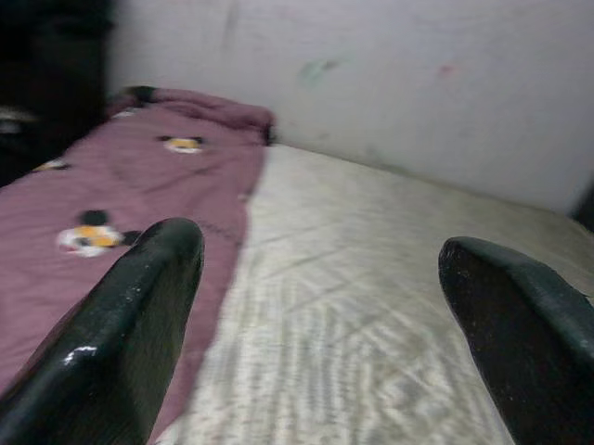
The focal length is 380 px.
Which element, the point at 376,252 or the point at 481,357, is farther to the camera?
the point at 376,252

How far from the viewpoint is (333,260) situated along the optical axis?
0.812 m

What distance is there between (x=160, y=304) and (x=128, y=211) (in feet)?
2.445

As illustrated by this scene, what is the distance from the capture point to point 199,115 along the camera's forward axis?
1215 millimetres

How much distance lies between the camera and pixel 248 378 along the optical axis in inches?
20.61

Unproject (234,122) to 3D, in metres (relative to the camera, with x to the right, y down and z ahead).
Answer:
(-0.205, -0.320, 1.215)

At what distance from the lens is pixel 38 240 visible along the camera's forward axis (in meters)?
0.620

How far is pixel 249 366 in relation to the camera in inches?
21.30

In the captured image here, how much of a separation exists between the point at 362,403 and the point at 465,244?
0.513m

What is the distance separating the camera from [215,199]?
85.7cm

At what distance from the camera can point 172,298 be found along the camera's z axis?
0.260 ft

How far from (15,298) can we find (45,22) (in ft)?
2.286

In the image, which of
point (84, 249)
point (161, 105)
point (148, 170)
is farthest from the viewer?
point (161, 105)

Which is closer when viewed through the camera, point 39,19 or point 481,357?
point 481,357

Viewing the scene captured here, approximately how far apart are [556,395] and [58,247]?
707 mm

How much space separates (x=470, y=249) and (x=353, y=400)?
51.3 centimetres

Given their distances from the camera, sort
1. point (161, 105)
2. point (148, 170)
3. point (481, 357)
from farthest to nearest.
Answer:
point (161, 105) > point (148, 170) > point (481, 357)

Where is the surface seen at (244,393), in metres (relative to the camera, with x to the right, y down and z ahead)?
(-0.072, 0.233, 0.504)

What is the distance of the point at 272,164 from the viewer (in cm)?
116.5

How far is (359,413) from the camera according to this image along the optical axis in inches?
20.45

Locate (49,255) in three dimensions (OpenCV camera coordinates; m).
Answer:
(-0.397, 0.055, 0.597)

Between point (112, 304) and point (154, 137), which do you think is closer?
point (112, 304)

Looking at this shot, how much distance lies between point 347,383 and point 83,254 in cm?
47.2
